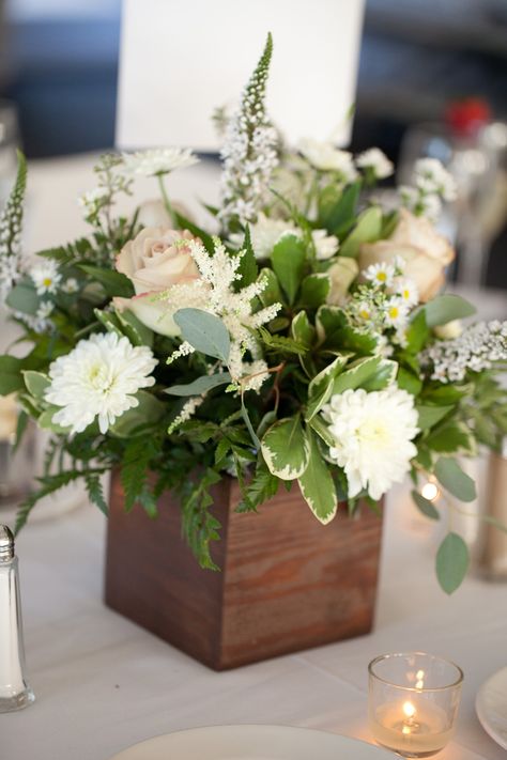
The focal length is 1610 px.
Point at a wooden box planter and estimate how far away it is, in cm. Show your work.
Pixel: (254, 579)
Opposite edges: (106, 573), (375, 582)
Size in pixels = √((375 - 106)² + (582 - 573)²) = 269 px
Physical size ≈ 17.9 cm
Depth = focal length · physical size / size in pixels = 1610 · 17.9 / 269 = 107.1 cm
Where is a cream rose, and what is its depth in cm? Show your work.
Pixel: (155, 274)
Opposite edges: (148, 326), (163, 227)
Size in pixels = √((163 - 148)² + (326 - 227)²) = 100 px
Physical size ≈ 6.1 cm
Depth = focal length · physical size / size in pixels = 1610 · 6.1 / 100 = 98.2 cm
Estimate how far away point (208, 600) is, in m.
1.037
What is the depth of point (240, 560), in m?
1.027
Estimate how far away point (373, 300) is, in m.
1.013
